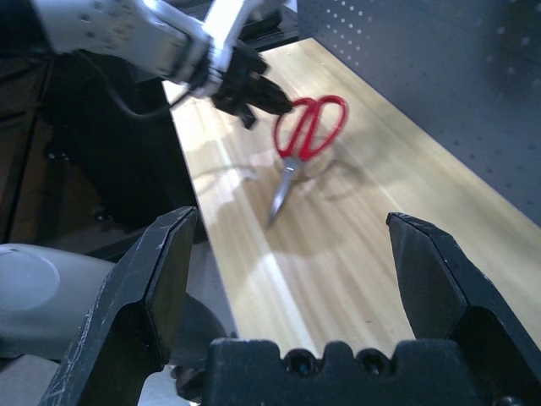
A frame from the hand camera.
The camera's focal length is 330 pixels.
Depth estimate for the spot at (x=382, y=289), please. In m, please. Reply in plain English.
The depth is 0.28 meters.
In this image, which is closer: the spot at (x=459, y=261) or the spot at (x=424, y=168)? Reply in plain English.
The spot at (x=459, y=261) is the nearer one.
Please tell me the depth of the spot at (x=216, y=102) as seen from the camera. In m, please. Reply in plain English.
Roughly 0.34 meters from the viewpoint.
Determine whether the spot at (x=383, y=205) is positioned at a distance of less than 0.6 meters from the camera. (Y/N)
Y.
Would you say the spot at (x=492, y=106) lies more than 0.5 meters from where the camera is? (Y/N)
N.
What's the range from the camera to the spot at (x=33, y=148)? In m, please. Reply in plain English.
1.59 meters, roughly.
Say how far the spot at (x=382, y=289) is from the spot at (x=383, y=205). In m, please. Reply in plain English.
Roughly 0.10 meters.
